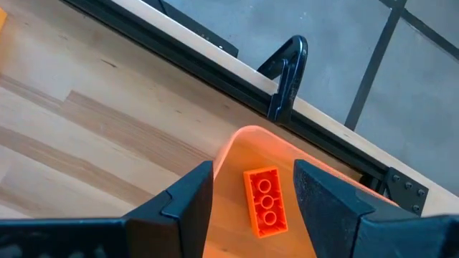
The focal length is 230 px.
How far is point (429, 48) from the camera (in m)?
1.553
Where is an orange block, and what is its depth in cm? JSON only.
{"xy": [265, 201], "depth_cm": 23.9}
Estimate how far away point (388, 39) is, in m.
1.463
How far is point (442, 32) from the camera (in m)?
1.603
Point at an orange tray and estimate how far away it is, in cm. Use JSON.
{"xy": [255, 150], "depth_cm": 25.5}
